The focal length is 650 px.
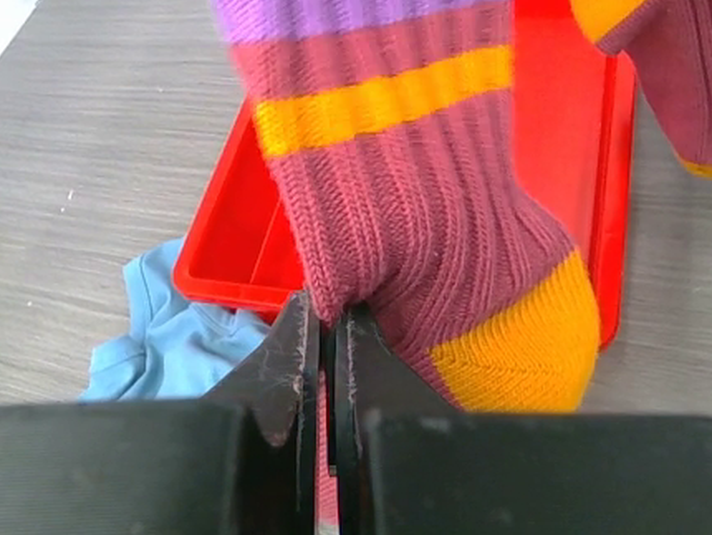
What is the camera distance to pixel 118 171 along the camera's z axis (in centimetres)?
63.6

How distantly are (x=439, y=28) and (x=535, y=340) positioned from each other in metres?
0.076

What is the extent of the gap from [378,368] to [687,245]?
1.370ft

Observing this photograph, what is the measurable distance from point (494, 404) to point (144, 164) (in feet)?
1.808

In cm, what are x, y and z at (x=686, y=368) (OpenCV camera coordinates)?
(20.7, 6.3, 41.1)

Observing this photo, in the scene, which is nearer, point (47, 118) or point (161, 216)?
point (161, 216)

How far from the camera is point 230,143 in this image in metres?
0.504

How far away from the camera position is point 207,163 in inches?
23.92

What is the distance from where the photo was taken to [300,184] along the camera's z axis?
0.378 ft

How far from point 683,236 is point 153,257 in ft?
1.342

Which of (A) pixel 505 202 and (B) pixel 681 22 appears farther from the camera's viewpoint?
(B) pixel 681 22

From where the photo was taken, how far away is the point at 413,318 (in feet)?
0.458

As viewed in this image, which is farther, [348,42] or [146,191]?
[146,191]

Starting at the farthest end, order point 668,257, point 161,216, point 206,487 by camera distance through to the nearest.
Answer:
point 161,216 > point 668,257 > point 206,487

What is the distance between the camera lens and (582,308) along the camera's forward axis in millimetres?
165

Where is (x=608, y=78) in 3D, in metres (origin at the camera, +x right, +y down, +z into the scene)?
(0.204, -0.152, 0.517)

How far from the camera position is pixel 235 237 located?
503 millimetres

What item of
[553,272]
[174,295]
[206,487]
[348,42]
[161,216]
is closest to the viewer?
[206,487]

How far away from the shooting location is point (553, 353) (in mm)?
160

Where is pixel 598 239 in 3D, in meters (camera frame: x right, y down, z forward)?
(0.146, -0.017, 0.392)

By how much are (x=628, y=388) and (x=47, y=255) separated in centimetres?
50.9

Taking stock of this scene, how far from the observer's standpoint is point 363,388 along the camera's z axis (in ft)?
0.297

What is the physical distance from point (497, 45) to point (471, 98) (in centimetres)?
1.4
